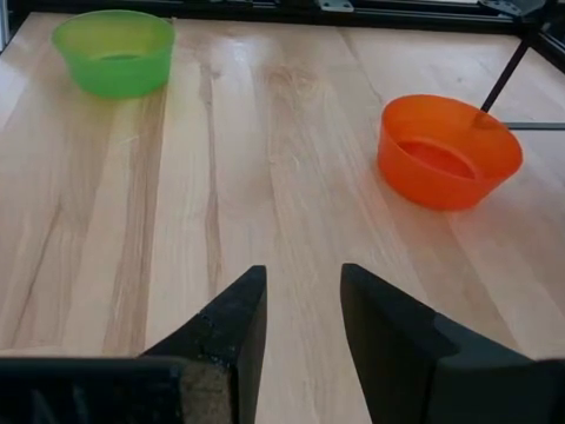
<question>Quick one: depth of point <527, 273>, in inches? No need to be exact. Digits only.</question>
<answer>11</answer>
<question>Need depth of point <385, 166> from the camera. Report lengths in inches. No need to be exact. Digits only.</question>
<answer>13</answer>
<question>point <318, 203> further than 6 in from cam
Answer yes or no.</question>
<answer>yes</answer>
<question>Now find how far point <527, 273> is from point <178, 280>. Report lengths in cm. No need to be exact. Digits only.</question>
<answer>25</answer>
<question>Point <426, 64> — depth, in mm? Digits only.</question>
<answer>498</answer>
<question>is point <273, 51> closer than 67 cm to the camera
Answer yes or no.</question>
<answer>yes</answer>
